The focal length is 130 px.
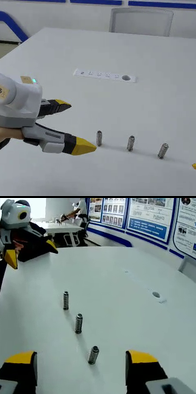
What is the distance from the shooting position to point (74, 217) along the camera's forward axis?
2432mm

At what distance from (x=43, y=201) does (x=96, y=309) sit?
468.9 cm

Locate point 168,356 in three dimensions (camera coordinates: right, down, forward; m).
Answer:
(0.191, 0.159, 0.273)

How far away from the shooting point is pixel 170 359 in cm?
26.7

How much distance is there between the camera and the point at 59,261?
0.653 metres

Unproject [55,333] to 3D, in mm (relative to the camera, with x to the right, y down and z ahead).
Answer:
(-100, 93, 289)

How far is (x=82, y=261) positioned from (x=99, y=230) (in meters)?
3.507

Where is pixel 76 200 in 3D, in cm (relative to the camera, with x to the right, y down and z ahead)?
(-40.0, -208.0, 219.0)

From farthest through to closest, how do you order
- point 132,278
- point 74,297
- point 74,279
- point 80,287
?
point 132,278 → point 74,279 → point 80,287 → point 74,297

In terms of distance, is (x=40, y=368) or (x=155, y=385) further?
(x=40, y=368)

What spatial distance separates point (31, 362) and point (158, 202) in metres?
2.743

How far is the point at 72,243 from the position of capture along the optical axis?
221.8 cm

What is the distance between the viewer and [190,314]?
439 mm

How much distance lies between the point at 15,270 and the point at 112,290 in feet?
1.516

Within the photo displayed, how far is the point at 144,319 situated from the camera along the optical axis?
1.250 feet

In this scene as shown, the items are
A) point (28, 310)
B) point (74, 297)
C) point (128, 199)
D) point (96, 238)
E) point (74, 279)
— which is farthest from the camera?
point (96, 238)

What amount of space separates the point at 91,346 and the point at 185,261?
103.7cm

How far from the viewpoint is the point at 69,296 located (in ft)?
1.365

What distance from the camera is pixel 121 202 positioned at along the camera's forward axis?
2535mm

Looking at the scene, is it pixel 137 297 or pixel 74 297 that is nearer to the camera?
pixel 74 297

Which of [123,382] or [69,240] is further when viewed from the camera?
[69,240]

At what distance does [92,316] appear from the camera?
358mm

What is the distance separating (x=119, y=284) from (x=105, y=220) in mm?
3502
